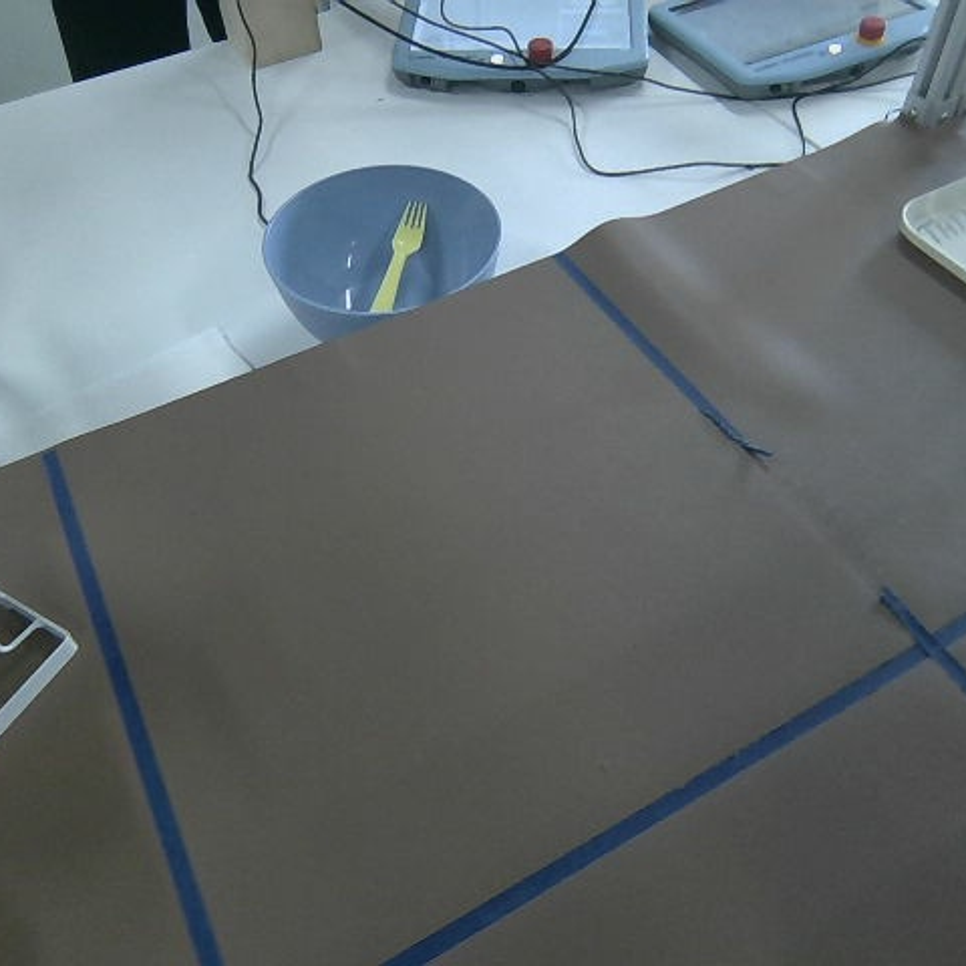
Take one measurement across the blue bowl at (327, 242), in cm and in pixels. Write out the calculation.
Actual size ≈ 19.0 cm
Edges: (274, 280), (486, 197)
Size in the image = √((486 − 274)² + (280 − 197)²) = 228 px
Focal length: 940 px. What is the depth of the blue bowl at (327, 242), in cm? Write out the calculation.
Distance from the camera = focal length × actual size ÷ size in the image = 940 × 19.0 ÷ 228 = 78.3 cm
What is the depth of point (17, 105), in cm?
107.2
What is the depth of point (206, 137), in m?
1.020
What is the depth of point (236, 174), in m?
0.979
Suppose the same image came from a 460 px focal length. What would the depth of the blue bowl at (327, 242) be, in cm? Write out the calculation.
Distance from the camera = focal length × actual size ÷ size in the image = 460 × 19.0 ÷ 228 = 38.3 cm
